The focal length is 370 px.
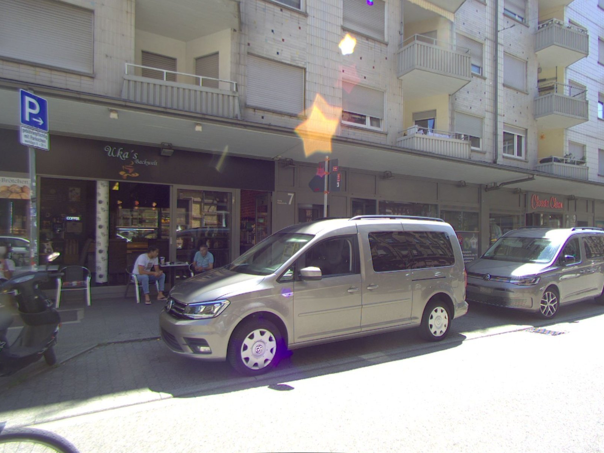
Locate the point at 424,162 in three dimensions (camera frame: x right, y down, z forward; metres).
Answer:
(3.76, -1.88, 11.37)

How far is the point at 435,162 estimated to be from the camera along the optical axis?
37.4 ft

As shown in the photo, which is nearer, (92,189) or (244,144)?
(244,144)

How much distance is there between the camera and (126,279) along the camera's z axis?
30.5ft

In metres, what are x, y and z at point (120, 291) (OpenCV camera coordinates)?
(-4.03, 1.38, 8.27)

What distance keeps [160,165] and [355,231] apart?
18.5 feet

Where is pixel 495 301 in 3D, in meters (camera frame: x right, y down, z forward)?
(4.57, 1.70, 8.76)

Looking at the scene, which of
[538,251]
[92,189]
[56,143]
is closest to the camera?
[56,143]

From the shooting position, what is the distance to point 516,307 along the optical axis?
8190mm

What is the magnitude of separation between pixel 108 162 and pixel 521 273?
9.04 meters

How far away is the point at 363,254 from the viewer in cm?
554

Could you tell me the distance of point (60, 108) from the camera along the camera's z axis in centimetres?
490

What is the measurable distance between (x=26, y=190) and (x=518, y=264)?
33.6 ft

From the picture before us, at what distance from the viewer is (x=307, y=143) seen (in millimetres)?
9077

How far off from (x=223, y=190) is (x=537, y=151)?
14.1 m

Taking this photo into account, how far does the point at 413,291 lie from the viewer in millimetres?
5397

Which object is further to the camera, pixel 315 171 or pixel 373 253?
pixel 315 171

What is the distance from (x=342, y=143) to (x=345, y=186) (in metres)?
1.95

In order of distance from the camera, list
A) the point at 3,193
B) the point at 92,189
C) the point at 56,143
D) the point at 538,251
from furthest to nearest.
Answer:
1. the point at 92,189
2. the point at 538,251
3. the point at 3,193
4. the point at 56,143

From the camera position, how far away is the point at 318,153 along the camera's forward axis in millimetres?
9970

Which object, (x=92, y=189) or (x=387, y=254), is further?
(x=92, y=189)

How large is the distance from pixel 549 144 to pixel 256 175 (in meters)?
15.3

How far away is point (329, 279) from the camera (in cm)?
467
